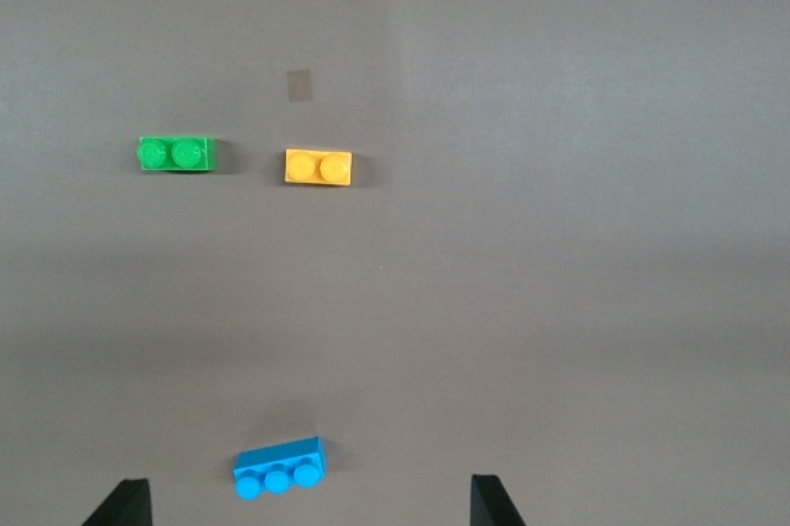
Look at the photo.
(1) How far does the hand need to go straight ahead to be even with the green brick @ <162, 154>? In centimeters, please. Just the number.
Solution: 34.8
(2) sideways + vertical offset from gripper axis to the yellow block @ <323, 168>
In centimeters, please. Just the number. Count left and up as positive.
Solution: [+1.3, +13.8]
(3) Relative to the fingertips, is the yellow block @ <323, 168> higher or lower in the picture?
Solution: higher
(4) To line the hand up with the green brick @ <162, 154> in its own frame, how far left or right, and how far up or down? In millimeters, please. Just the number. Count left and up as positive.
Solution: [+161, +151]
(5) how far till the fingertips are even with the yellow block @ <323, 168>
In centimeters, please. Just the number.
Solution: 35.2
